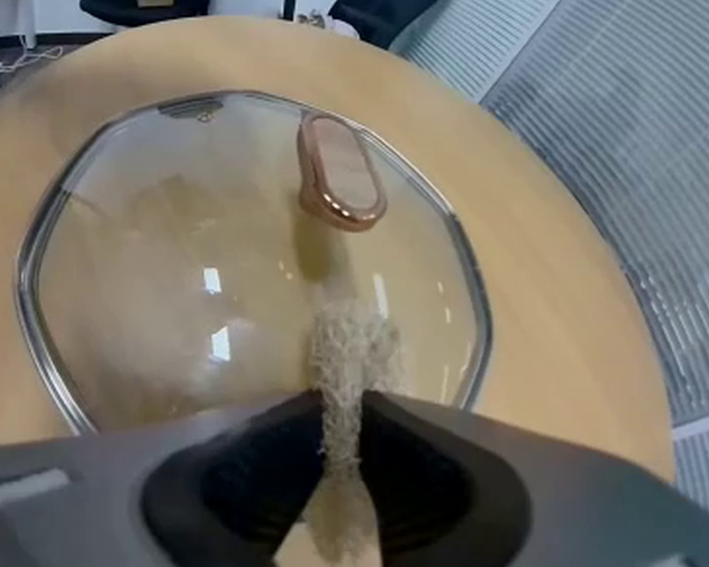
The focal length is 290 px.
**Question:** hey which is further back, the spot at pixel (x=469, y=300) or the spot at pixel (x=292, y=76)
Reply in plain English.
**Answer:** That would be the spot at pixel (x=292, y=76).

**Question:** The spot at pixel (x=313, y=96) — depth in cm? Reply in plain English.
**Answer:** Roughly 28.2 centimetres from the viewpoint.

**Question:** I want to know how far the spot at pixel (x=492, y=381) is from the camera. [cm] Reply in plain English.
**Answer:** Roughly 20.1 centimetres.

**Question:** Camera-to-spot at pixel (x=572, y=59) range in cm? Reply in plain English.
**Answer:** About 55.4 centimetres.

**Question:** How far does the camera sit from the spot at pixel (x=587, y=327) in cm? Reply in plain English.
**Answer:** It's about 31.2 centimetres away.

